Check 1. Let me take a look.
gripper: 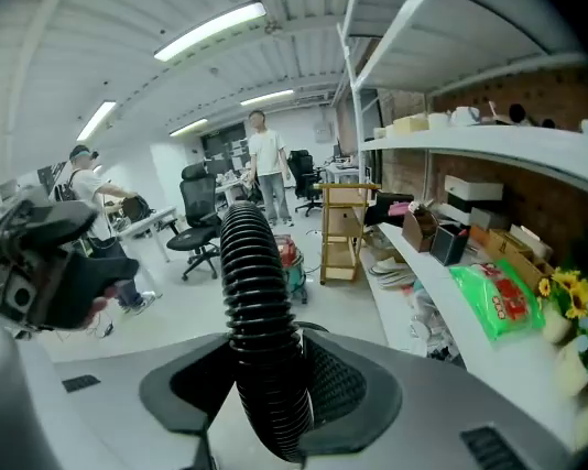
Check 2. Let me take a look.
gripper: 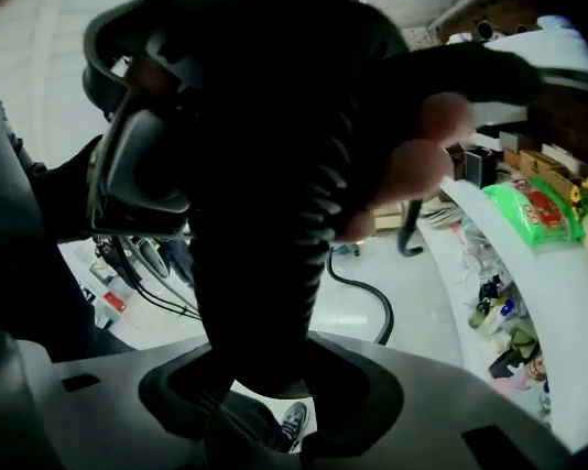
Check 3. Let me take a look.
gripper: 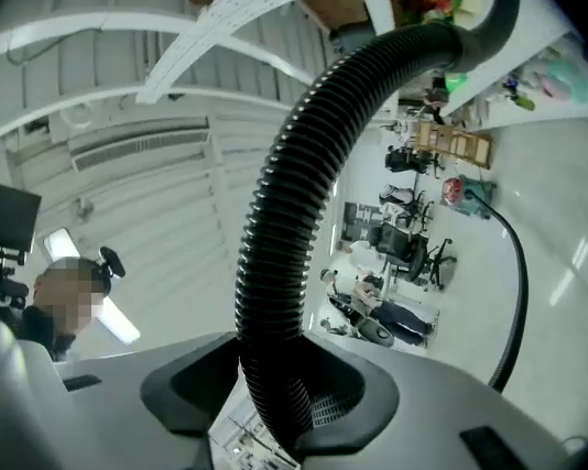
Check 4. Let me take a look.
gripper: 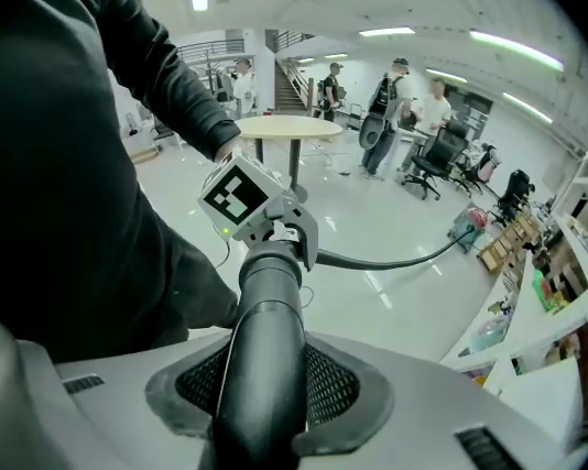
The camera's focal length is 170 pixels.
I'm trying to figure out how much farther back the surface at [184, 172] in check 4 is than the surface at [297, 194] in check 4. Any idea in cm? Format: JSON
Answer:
{"estimate_cm": 30}
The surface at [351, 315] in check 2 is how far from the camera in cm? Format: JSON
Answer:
{"estimate_cm": 95}
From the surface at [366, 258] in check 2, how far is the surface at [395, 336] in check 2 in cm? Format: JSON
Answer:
{"estimate_cm": 67}
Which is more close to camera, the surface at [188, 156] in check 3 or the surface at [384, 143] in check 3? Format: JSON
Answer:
{"estimate": "surface at [188, 156] in check 3"}
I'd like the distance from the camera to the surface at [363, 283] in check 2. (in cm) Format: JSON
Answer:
{"estimate_cm": 112}
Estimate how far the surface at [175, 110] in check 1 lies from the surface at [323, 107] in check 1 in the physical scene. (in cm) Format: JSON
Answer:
{"estimate_cm": 436}
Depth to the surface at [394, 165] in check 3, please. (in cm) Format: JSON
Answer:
{"estimate_cm": 330}
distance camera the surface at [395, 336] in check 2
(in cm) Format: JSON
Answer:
{"estimate_cm": 74}
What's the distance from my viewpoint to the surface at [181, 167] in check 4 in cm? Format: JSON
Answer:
{"estimate_cm": 231}
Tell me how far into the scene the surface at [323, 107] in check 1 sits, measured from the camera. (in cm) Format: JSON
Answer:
{"estimate_cm": 484}
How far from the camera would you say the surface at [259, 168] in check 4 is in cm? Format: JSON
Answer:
{"estimate_cm": 16}
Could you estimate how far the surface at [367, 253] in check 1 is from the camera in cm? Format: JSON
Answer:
{"estimate_cm": 138}
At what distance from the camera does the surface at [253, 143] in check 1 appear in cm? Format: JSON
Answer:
{"estimate_cm": 233}
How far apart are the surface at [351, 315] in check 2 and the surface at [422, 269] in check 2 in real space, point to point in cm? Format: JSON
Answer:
{"estimate_cm": 59}
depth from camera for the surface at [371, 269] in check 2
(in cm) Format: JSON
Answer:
{"estimate_cm": 120}
